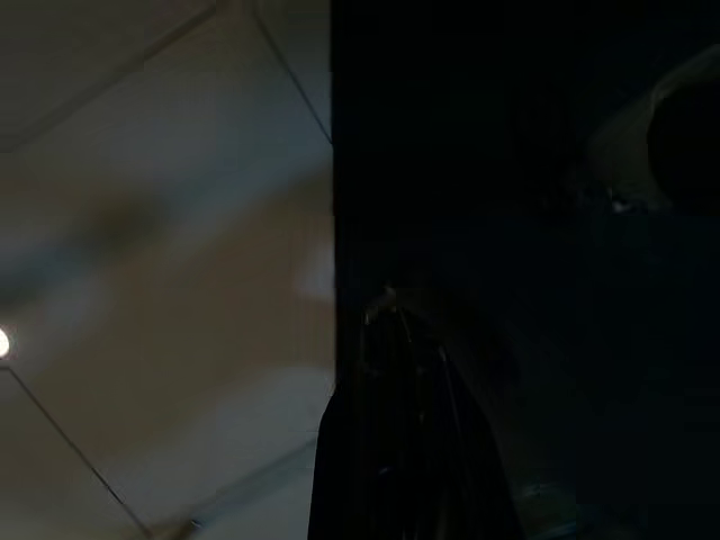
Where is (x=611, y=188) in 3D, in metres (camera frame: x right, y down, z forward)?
(0.256, -0.084, 0.465)

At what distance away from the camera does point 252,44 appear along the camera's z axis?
0.571m

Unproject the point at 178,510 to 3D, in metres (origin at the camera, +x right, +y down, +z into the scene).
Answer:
(-0.287, 0.373, 0.696)

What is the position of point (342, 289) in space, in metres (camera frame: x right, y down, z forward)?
(-0.027, 0.026, 0.616)

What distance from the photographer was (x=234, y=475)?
69.7 centimetres

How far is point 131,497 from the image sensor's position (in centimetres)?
69.3

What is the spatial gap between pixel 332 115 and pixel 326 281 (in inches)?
8.68

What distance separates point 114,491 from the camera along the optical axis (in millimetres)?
701

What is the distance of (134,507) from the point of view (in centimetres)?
69.7

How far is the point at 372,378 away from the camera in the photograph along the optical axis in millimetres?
82

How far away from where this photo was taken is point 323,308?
0.633 m

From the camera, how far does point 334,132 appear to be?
59.1cm

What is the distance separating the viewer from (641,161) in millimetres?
317
